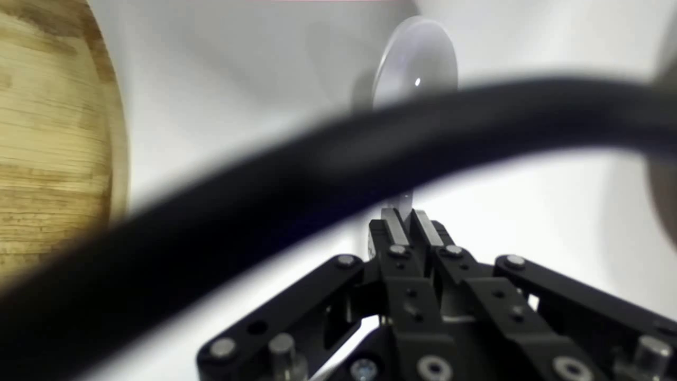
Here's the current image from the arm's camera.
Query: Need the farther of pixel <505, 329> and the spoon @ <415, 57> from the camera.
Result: The spoon @ <415, 57>.
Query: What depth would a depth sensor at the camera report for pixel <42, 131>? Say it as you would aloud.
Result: Six inches.
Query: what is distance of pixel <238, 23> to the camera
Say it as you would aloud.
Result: Seven inches.
